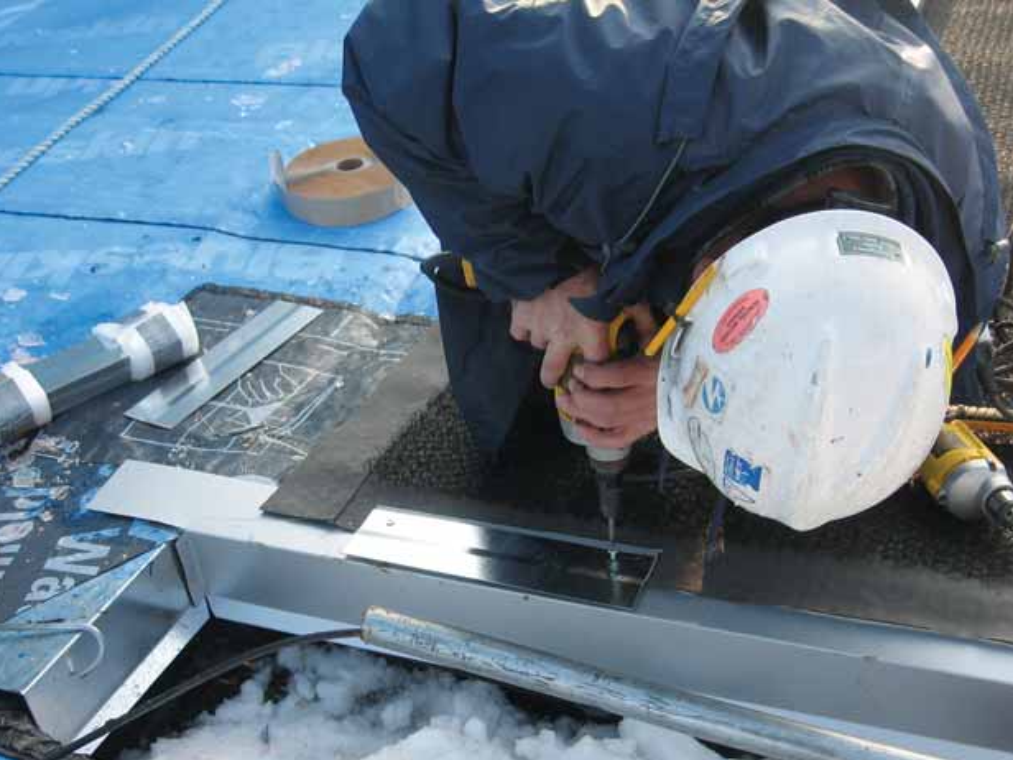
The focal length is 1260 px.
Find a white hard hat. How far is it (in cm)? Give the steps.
Position in the image: (813, 367)
Opposite edges: (724, 492), (908, 229)
Size in pixels = √((908 - 724)² + (492 - 229)²) = 321 px
True size ≈ 23.4 cm
Distance = focal length · true size / size in pixels = 1260 · 23.4 / 321 = 91.9 cm
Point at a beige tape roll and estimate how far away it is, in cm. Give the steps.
Position in the image: (337, 185)
Opposite edges: (272, 176), (407, 193)
Size in pixels = √((407 - 272)² + (193 - 176)²) = 136 px
True size ≈ 20.2 cm
Distance = focal length · true size / size in pixels = 1260 · 20.2 / 136 = 187.1 cm
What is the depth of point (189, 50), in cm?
243.5
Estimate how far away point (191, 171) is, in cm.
202.9
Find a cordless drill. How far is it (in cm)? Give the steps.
Position in the image: (597, 454)
Opposite edges: (610, 556), (620, 313)
Size in pixels = √((620 - 610)² + (556 - 313)²) = 243 px
True size ≈ 22.9 cm
Distance = focal length · true size / size in pixels = 1260 · 22.9 / 243 = 118.7 cm
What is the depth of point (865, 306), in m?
0.890
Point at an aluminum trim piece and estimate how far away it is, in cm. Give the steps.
Position in the image: (504, 558)
Opposite edges: (356, 535), (648, 578)
Size in pixels = √((648 - 356)² + (578 - 535)²) = 295 px
True size ≈ 29.3 cm
Distance = focal length · true size / size in pixels = 1260 · 29.3 / 295 = 125.1 cm
